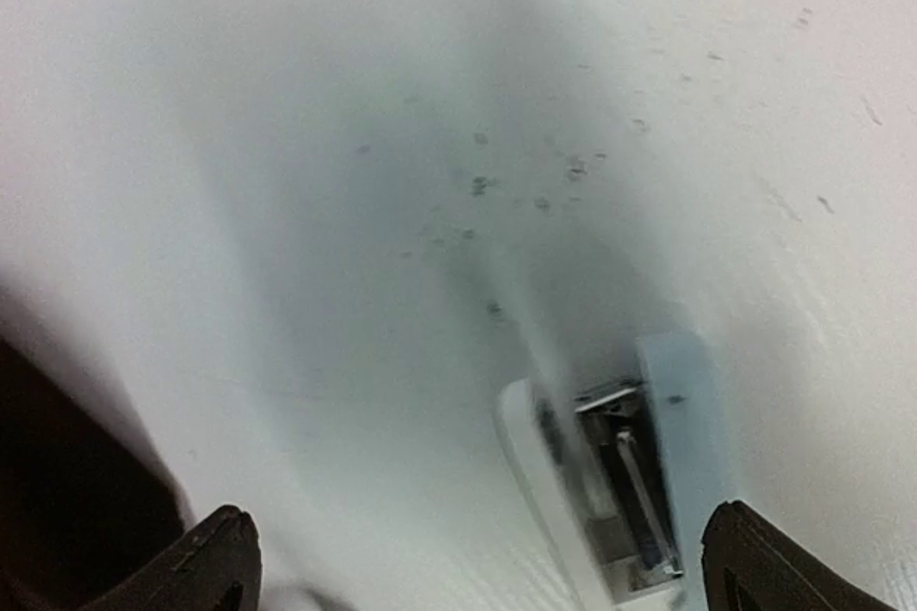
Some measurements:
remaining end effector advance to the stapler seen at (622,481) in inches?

0.7 inches

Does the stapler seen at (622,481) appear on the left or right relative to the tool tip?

Right

